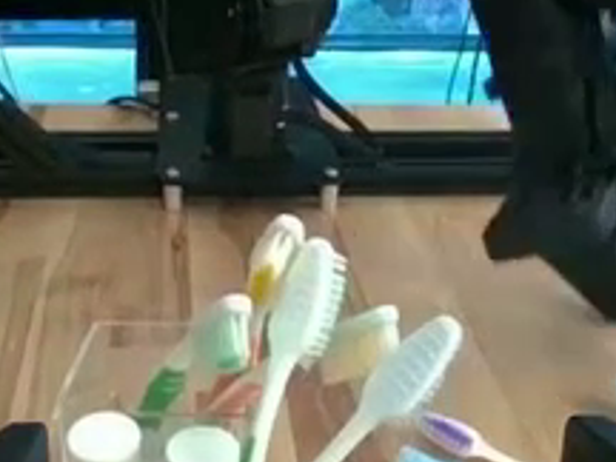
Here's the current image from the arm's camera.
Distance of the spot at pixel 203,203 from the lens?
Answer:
0.625 metres.
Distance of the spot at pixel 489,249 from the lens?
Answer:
0.450 metres.
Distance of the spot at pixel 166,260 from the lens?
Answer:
0.555 metres.
